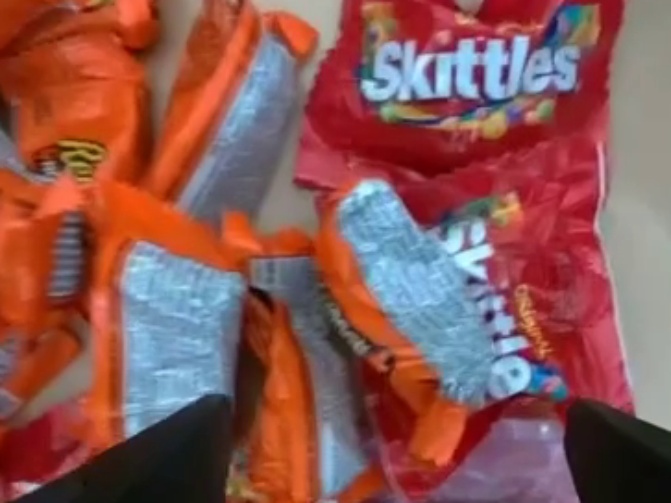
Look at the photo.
### Along the hand's own axes, what displacement gets it to the red packet at column 483, row 69?
Roughly 2.0 cm to the right, 6.0 cm up and 5.2 cm forward.

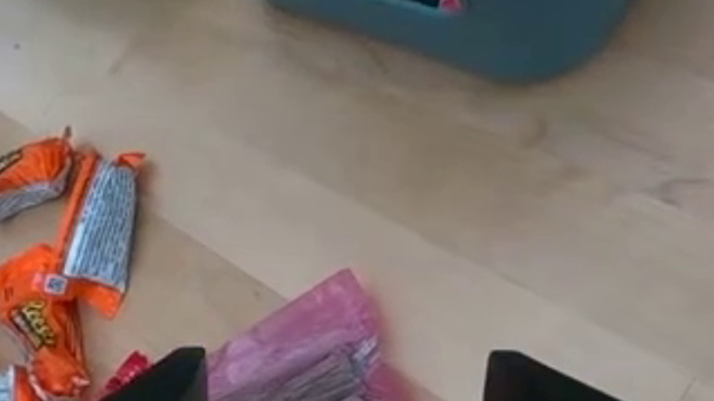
### Along the hand's own axes, what displacement gets it to the mauve wrapper at column 291, row 395?
Roughly 0.8 cm to the left, 8.6 cm down and 12.9 cm forward.

